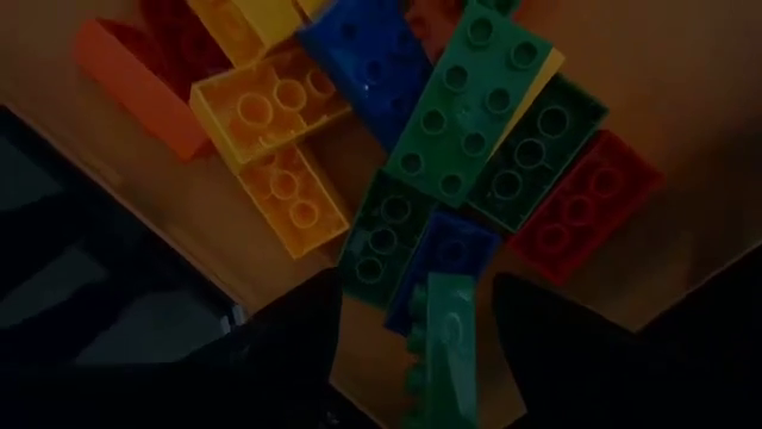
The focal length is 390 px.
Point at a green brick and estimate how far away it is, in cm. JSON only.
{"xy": [551, 132], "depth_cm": 16.4}
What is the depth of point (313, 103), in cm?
15.9
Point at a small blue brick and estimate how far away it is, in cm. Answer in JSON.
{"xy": [361, 42], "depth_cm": 13.6}
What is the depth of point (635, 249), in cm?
16.6
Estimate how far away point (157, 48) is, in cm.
15.9
